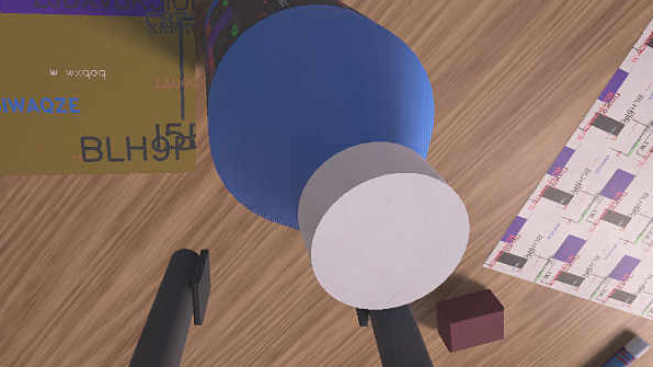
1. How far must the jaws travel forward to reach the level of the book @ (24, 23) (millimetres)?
Roughly 99 mm ahead of the tips.
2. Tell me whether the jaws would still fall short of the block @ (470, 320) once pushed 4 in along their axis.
Yes.
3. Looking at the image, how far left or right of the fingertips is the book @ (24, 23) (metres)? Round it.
About 0.11 m to the left.
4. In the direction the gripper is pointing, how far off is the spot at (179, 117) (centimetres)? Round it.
About 11 cm, forward only.
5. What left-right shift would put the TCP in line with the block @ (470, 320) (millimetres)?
Roughly 123 mm to the right for the block @ (470, 320).
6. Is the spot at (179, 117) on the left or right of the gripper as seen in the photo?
Easy: left.
